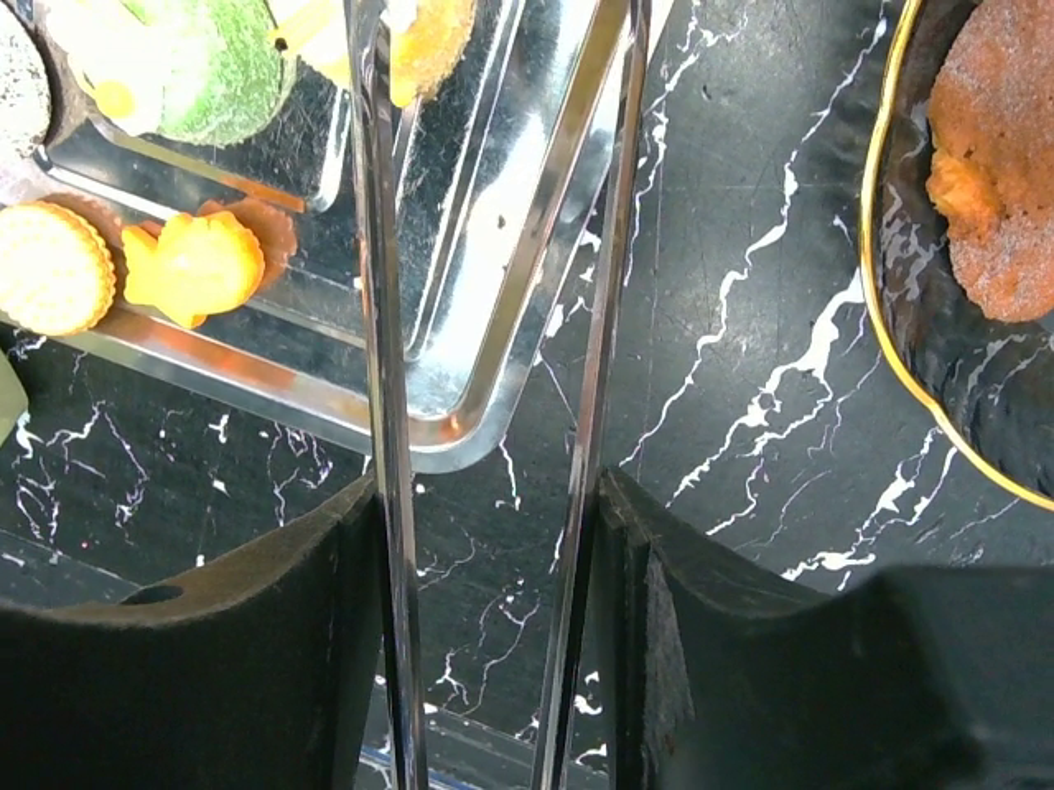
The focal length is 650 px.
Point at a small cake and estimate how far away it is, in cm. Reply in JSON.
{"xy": [56, 264], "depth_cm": 23.4}
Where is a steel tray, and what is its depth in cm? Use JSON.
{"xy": [503, 160], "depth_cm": 20.9}
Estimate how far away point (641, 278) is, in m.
0.222
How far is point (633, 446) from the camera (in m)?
0.257
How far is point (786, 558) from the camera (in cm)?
27.4
